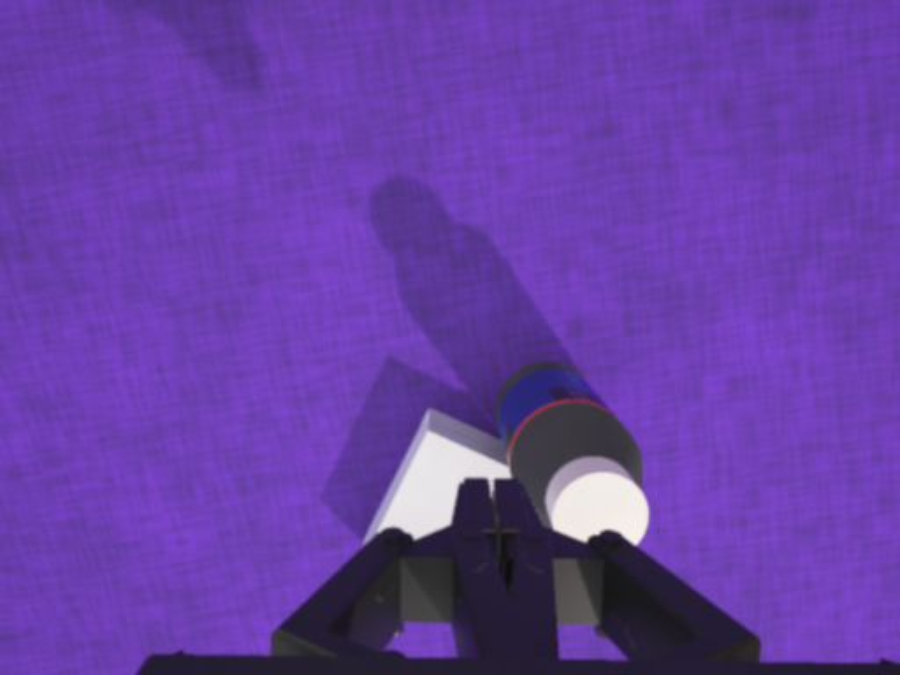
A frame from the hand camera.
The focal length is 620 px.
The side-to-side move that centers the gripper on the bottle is 1.2 inches right.
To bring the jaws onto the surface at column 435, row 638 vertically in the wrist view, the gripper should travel 5.6 inches down.
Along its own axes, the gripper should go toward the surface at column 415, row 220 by 1.0 inches left and 2.9 inches up.
